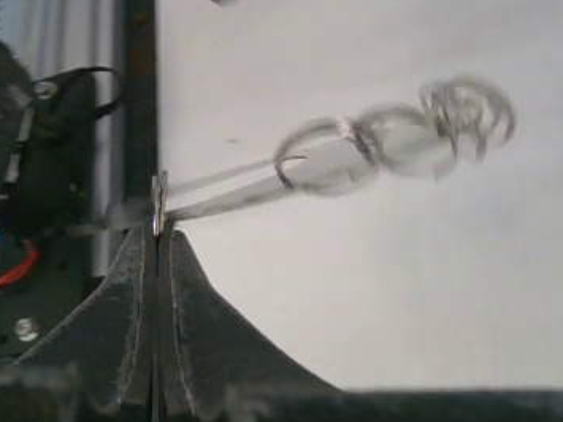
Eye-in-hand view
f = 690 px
farther of the surface at (137, 308) and the surface at (259, 246):
The surface at (259, 246).
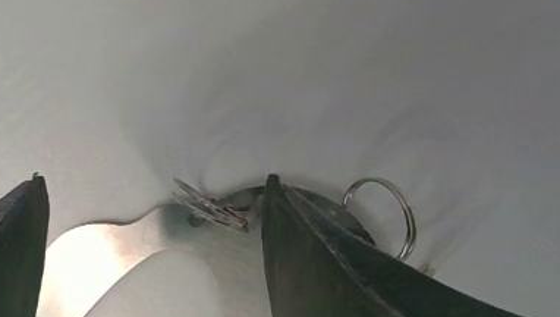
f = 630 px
farther of the surface at (478, 63) and the surface at (274, 220):
The surface at (478, 63).
